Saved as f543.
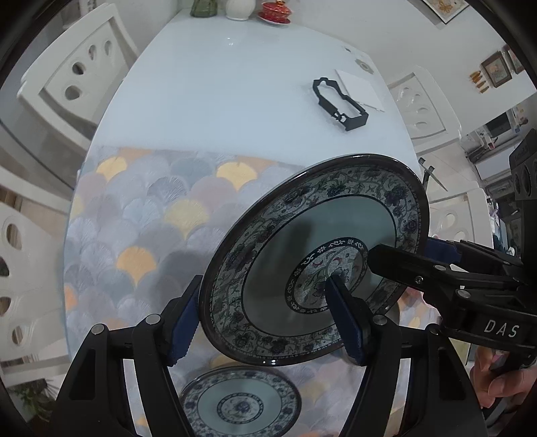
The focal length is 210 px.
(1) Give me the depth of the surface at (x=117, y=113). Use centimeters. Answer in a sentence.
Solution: The camera is separated from the surface at (x=117, y=113) by 23.3 cm.
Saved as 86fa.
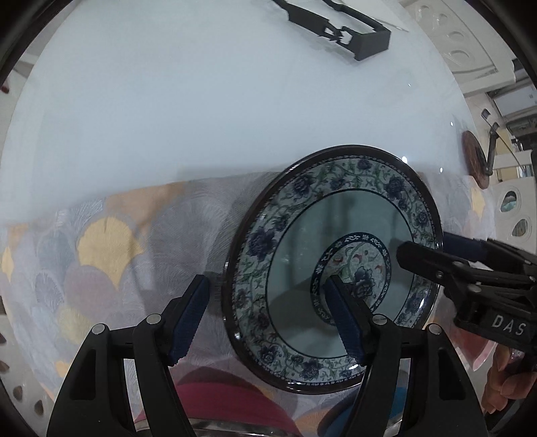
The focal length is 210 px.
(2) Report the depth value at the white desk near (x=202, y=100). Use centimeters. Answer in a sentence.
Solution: The white desk near (x=202, y=100) has a depth from the camera of 11.1 cm.
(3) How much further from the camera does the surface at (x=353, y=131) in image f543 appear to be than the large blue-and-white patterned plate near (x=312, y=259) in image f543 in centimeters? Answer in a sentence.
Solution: Relative to the large blue-and-white patterned plate near (x=312, y=259) in image f543, the surface at (x=353, y=131) in image f543 is further back by 24.9 cm.
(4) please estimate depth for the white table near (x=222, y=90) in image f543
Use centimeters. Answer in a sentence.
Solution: The z-distance from the camera to the white table near (x=222, y=90) in image f543 is 29.3 cm.
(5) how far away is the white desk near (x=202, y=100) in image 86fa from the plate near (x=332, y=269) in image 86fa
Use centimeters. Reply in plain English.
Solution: Straight-line distance, the plate near (x=332, y=269) in image 86fa to the white desk near (x=202, y=100) in image 86fa: 13.3 cm.
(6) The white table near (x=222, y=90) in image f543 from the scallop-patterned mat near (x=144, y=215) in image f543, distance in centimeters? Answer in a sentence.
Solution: The direct distance between the white table near (x=222, y=90) in image f543 and the scallop-patterned mat near (x=144, y=215) in image f543 works out to 24.0 cm.
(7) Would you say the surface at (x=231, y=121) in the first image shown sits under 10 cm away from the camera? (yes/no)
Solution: no
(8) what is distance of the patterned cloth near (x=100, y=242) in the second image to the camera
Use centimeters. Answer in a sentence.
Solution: Seen from the camera, the patterned cloth near (x=100, y=242) in the second image lies at a depth of 9.7 cm.
